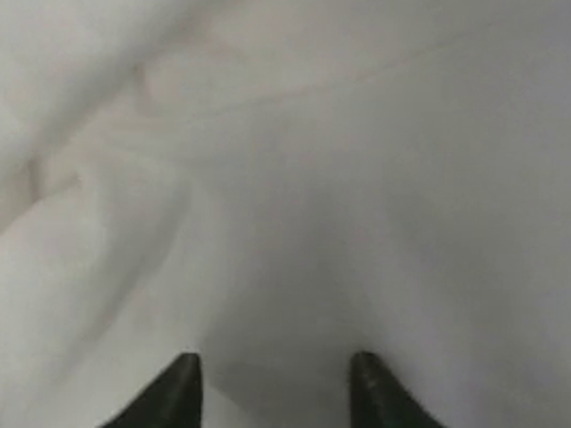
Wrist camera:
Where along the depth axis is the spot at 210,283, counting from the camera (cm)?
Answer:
Maybe 15 cm.
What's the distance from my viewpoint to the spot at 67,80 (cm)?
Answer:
Depth: 15 cm.
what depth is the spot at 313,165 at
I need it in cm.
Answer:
Roughly 14 cm from the viewpoint.
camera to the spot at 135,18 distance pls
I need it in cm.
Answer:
About 14 cm from the camera.
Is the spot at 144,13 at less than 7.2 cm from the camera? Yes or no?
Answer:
no
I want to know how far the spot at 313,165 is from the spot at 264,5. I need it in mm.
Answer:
Straight line: 28 mm.
